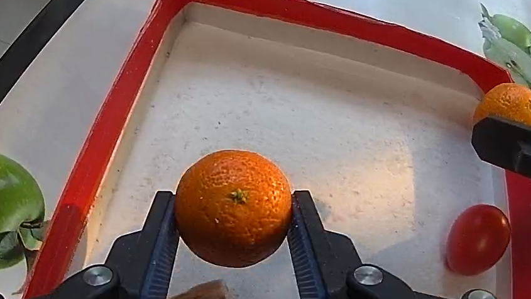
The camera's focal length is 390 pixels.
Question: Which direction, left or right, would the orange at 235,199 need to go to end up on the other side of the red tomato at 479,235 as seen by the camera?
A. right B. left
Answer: A.

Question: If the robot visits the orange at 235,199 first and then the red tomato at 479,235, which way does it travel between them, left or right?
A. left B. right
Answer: B.

